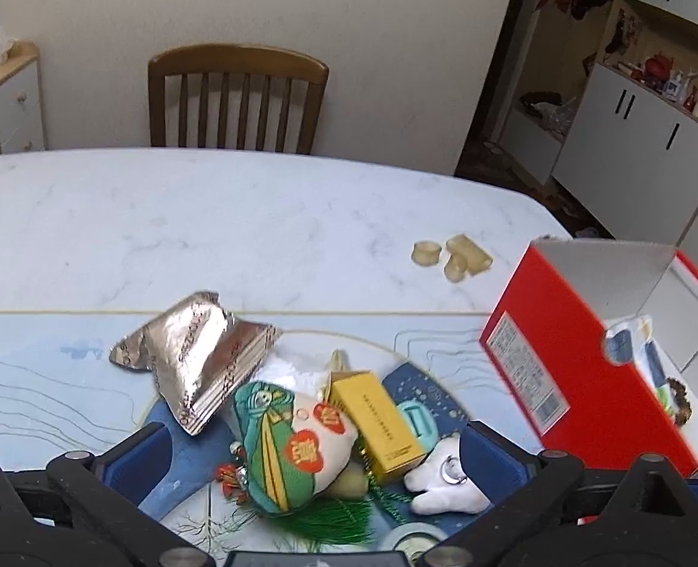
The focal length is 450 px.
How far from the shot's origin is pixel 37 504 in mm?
72

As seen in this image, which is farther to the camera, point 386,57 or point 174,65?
point 386,57

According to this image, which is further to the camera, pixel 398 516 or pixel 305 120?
pixel 305 120

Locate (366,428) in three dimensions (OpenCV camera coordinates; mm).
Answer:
(11, 88, 264)

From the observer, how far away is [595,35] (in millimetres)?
2316

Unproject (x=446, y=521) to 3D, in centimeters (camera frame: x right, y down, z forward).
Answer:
(6.5, 15.1, 25.6)

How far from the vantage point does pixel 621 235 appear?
205.5 centimetres

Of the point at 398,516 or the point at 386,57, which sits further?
the point at 386,57

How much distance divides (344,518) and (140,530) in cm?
20.5

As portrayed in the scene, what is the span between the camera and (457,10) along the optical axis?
1109 mm

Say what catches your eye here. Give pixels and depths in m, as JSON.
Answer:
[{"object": "marble table", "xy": [141, 219], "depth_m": 0.427}, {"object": "white tooth plush", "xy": [445, 478], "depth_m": 0.255}, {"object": "wooden chair", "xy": [238, 59], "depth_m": 1.011}, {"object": "silver foil packet", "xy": [201, 363], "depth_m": 0.273}, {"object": "yellow box", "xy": [376, 420], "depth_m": 0.269}]

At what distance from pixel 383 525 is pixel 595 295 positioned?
0.33 metres

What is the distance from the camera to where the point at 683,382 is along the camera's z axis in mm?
421

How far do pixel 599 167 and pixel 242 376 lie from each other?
2.50 meters

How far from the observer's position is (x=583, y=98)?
7.305ft

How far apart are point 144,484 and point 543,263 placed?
29.9 cm

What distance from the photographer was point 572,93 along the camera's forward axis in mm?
2590

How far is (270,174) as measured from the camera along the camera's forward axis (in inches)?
21.56
